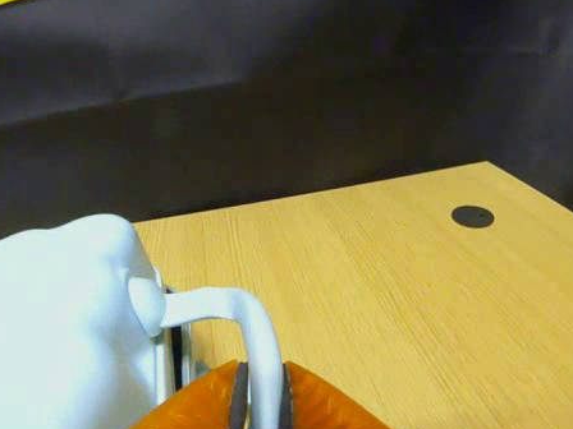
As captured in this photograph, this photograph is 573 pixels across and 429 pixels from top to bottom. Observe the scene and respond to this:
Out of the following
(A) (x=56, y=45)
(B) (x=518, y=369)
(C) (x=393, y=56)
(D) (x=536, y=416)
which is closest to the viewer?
(D) (x=536, y=416)

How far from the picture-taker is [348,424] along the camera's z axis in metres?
0.103

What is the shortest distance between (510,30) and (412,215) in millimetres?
340

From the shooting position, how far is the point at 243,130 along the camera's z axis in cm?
44.8

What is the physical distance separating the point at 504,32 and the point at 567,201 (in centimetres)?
37.1

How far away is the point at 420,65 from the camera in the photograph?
1.490 ft

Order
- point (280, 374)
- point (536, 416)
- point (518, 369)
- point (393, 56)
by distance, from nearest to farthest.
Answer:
1. point (280, 374)
2. point (536, 416)
3. point (518, 369)
4. point (393, 56)

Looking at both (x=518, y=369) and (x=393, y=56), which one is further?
(x=393, y=56)

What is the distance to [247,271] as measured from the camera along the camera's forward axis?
38.5 cm

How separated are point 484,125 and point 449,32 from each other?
0.163 metres

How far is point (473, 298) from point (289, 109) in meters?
0.300

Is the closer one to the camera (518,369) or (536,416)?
(536,416)

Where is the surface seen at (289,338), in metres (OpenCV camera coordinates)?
(0.003, 0.111, 0.303)

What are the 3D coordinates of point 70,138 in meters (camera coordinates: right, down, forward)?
(-0.242, -0.095, 0.401)

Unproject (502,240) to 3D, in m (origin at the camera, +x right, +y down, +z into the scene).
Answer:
(0.231, 0.034, 0.390)

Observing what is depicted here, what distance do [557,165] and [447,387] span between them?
53.2cm

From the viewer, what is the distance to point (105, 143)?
415mm

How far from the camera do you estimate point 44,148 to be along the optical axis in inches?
15.64

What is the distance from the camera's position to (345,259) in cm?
38.9

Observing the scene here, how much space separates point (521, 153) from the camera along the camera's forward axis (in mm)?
557

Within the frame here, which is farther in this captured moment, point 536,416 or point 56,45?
point 56,45

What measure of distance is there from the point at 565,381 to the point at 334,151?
0.383 meters

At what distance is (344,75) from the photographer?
1.446 feet
